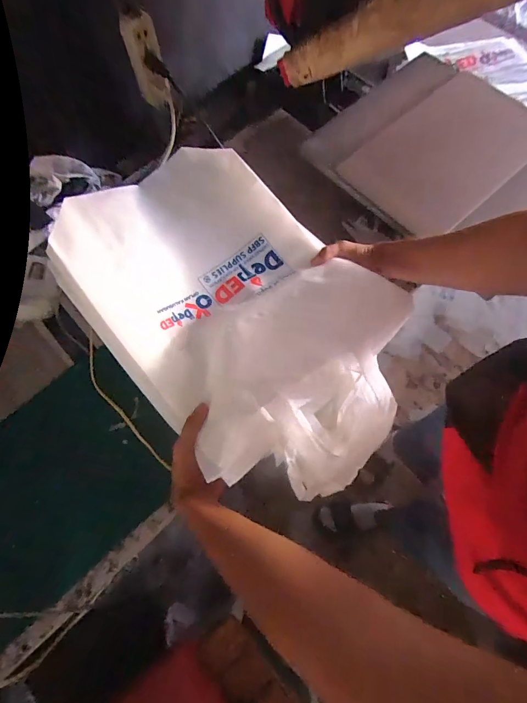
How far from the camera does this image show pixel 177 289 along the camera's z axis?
1.799 ft

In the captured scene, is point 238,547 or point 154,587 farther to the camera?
point 154,587

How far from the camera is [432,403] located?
1.381m

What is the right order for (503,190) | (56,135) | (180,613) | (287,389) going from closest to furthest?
1. (287,389)
2. (503,190)
3. (56,135)
4. (180,613)

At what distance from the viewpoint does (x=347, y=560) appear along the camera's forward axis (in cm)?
116.2

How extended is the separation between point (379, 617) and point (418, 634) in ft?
0.095

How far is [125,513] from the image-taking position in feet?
1.835

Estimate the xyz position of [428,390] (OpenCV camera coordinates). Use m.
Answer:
(0.645, 0.151, 1.382)

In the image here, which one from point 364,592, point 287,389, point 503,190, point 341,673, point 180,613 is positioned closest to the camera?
point 341,673

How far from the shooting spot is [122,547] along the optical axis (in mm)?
539

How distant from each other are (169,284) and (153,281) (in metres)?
0.023

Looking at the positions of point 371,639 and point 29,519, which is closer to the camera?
point 371,639

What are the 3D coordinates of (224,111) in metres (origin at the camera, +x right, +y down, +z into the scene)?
(-0.092, -0.571, 0.841)

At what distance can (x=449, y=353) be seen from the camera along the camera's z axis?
1538 millimetres

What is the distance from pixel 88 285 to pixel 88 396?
23.2 centimetres

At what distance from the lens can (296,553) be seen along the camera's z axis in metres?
0.337

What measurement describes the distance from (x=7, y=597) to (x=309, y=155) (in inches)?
33.75

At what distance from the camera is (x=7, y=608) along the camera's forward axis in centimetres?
48.5

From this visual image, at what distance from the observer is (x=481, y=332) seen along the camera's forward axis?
1446mm

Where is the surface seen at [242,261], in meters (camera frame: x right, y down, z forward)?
(-0.034, -0.146, 0.570)

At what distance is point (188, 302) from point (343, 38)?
0.401 meters

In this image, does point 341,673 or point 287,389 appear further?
point 287,389

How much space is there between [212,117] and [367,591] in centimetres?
96.2
